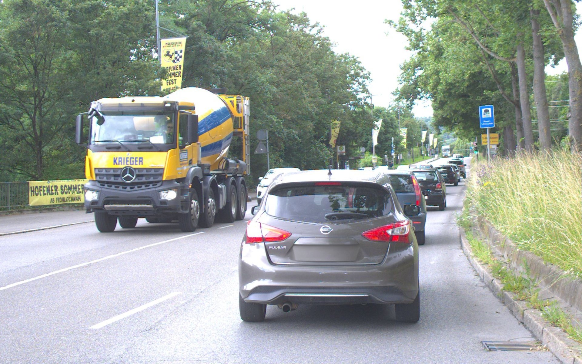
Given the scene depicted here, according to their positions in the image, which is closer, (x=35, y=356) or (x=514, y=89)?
(x=35, y=356)

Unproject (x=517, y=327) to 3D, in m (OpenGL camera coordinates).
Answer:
(2.23, -1.44, -10.15)

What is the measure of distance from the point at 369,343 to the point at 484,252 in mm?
7719

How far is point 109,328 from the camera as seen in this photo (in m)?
10.0

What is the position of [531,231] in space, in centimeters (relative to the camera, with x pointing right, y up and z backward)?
(324, -71, -1389)

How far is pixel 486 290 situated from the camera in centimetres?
1318

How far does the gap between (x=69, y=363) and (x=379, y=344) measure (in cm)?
274

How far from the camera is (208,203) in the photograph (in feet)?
83.7

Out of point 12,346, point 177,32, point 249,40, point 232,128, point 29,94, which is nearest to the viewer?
point 12,346

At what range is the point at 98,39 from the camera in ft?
148

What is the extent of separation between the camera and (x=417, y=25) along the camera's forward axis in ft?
122

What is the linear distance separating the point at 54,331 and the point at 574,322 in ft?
15.8

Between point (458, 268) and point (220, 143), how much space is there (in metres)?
13.0

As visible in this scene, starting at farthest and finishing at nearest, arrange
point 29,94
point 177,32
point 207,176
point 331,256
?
point 177,32
point 29,94
point 207,176
point 331,256

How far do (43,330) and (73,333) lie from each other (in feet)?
1.17

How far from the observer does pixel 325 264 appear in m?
9.57

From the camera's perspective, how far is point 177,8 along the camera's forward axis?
5189 centimetres

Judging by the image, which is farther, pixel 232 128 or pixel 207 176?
pixel 232 128

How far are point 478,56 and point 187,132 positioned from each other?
27.6 meters

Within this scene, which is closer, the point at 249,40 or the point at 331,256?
the point at 331,256

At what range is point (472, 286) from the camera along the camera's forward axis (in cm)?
1359

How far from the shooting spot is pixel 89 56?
46250 mm

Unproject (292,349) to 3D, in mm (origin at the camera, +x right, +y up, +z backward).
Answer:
(30, -1456, -8897)
